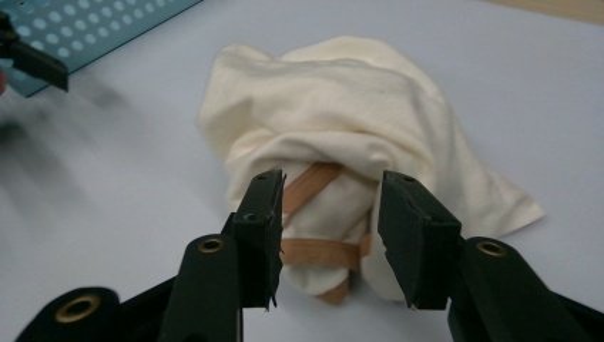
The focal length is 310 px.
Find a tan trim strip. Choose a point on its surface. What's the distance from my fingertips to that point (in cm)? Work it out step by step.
Where the fingertips would meet: at (326, 189), depth ~ 11.2 cm
Tan trim strip: at (305, 251), depth ~ 14.3 cm
Forward = object depth - fingertip depth = 14.3 - 11.2 = 3.1 cm
Right of the fingertips ~ -0.7 cm
Down from the fingertips ~ 3.1 cm
Distance = sqrt(forward**2 + right**2 + down**2) = sqrt(3.1**2 + (-0.7)**2 + 3.1**2) = 4.4 cm
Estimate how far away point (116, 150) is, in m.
0.259
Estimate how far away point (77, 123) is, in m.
0.288
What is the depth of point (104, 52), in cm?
35.1
